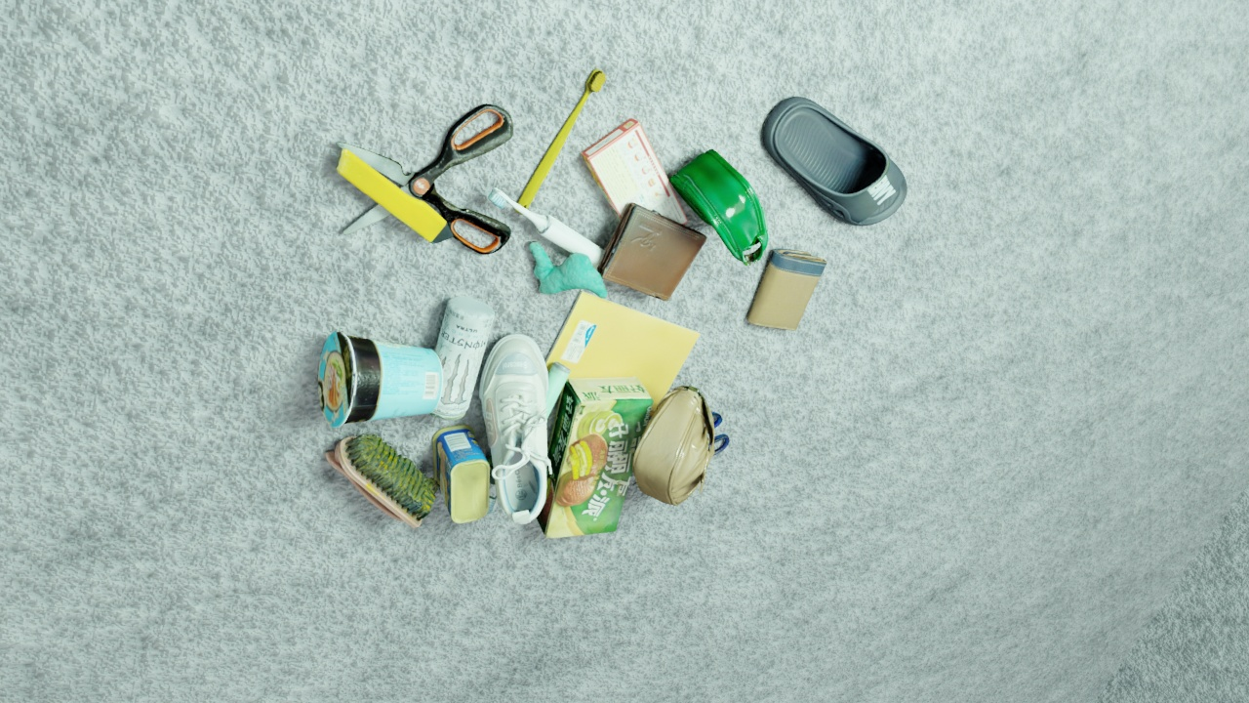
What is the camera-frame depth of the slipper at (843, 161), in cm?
119.7
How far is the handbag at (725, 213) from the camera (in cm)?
111.2
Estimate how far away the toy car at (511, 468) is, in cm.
122.9
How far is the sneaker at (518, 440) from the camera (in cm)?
112.6
